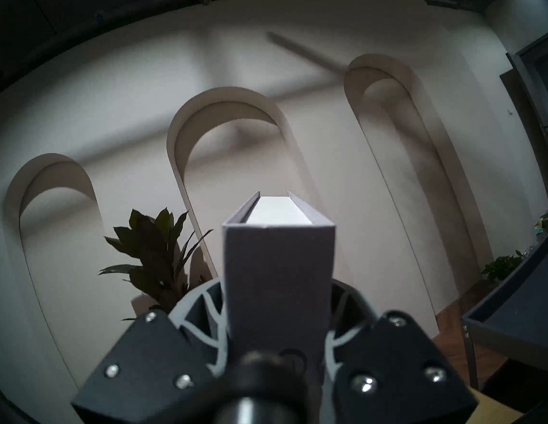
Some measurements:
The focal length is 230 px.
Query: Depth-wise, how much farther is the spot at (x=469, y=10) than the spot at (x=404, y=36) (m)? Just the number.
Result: 0.59
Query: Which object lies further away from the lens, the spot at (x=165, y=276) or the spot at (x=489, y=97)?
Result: spot at (x=489, y=97)
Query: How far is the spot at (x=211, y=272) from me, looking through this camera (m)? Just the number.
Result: 1.34
